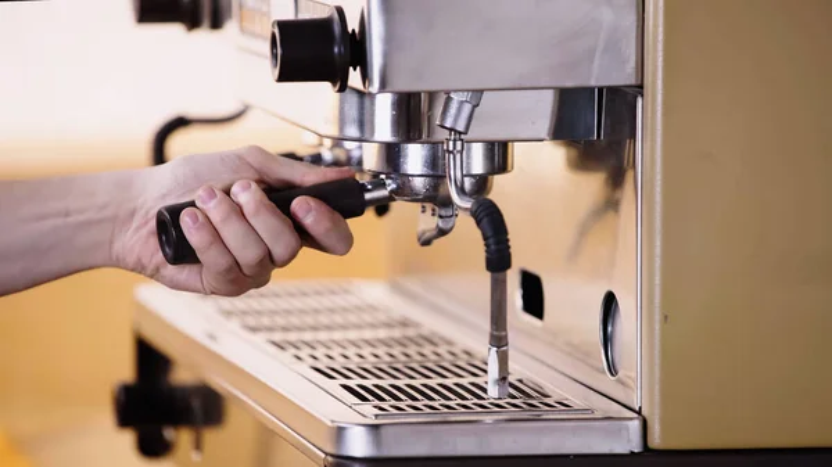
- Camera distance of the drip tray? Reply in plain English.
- Roughly 5.1 ft from the viewpoint.
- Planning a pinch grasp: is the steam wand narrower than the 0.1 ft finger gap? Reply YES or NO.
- YES
